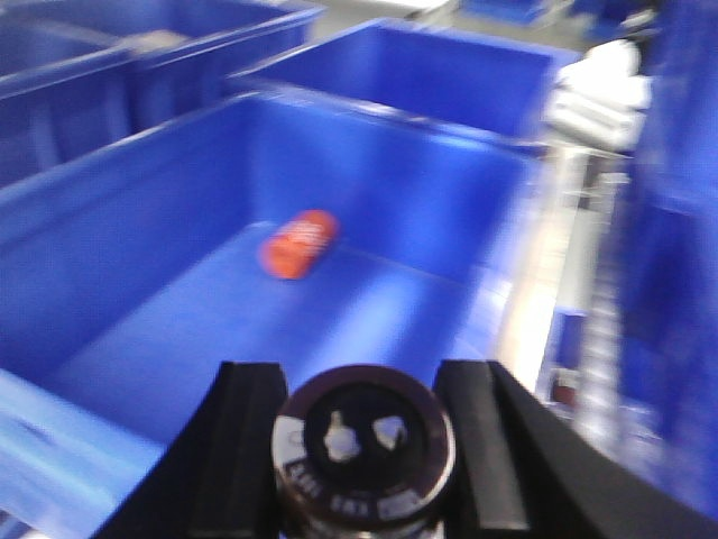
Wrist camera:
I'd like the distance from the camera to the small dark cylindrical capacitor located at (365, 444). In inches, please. approx. 3.4 in
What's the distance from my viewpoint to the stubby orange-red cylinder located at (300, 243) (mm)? approx. 557 mm
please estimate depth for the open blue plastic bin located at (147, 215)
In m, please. approx. 0.469 m
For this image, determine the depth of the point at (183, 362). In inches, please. approx. 18.2 in
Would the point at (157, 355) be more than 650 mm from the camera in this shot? no
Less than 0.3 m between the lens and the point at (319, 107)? no
